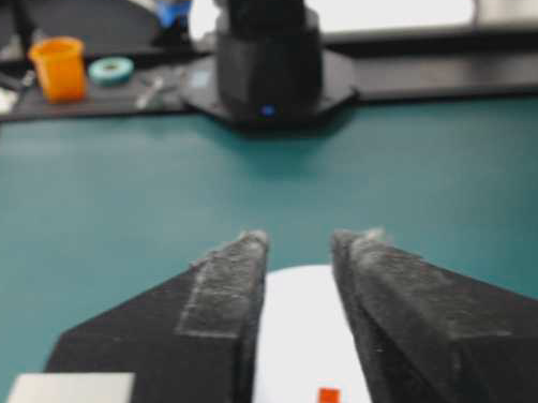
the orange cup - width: 5.5cm
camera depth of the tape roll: 86.1cm
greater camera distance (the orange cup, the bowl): the orange cup
